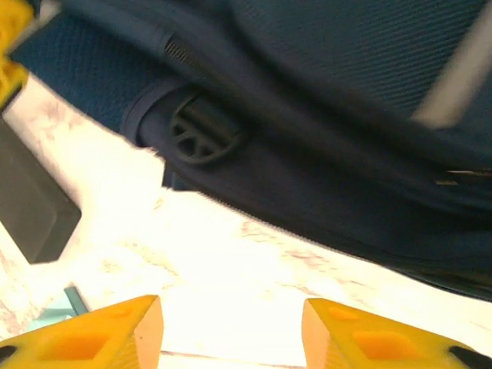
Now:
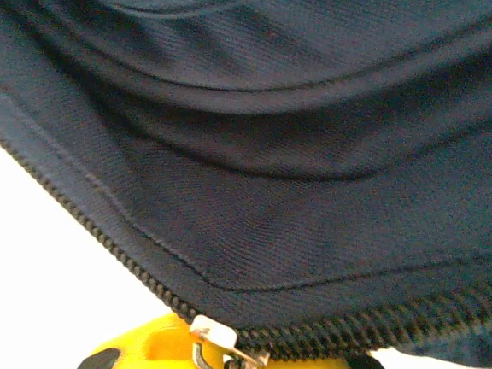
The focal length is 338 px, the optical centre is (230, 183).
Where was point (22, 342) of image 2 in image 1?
out of view
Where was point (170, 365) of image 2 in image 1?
on the gripper
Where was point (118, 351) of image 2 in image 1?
on the gripper
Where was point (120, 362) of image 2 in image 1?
on the gripper
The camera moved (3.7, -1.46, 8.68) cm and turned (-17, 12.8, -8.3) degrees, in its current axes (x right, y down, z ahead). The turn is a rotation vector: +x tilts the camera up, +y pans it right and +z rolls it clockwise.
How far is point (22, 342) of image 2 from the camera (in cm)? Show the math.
Match in image 1: out of view, so can't triangulate
Estimated depth ~ 18.9 cm
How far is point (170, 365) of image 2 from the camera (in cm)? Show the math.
Match in image 1: it moves with the camera, so can't triangulate
Estimated depth ~ 5.9 cm
